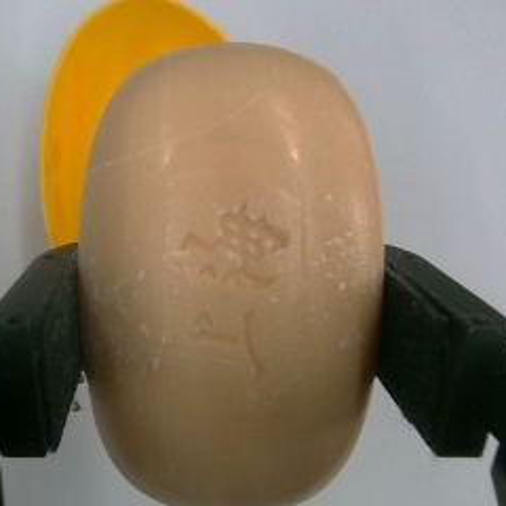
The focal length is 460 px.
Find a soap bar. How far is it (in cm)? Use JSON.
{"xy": [232, 237], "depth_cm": 7.5}
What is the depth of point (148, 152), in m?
0.076
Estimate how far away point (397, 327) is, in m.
0.083
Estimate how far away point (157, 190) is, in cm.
7.6
